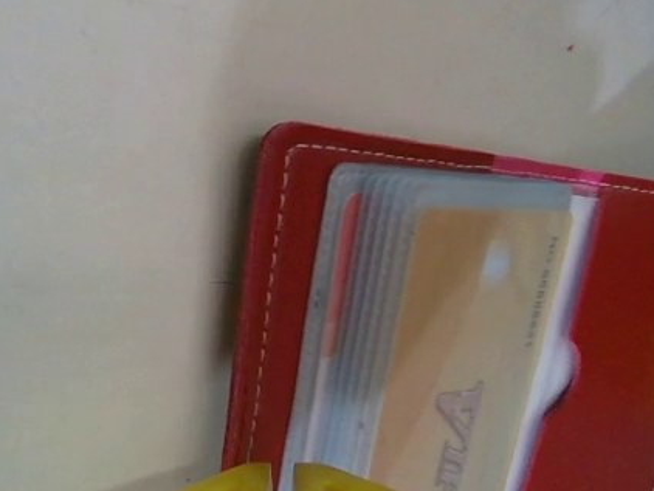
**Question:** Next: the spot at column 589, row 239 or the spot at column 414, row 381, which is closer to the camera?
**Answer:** The spot at column 414, row 381, I think.

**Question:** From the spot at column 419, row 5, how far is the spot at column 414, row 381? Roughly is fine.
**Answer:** Around 64 millimeters, point to point.

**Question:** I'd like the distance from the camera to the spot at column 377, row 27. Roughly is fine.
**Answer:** The camera is 100 millimeters from the spot at column 377, row 27.

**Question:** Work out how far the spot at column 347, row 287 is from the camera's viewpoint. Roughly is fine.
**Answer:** 94 millimeters from the camera.

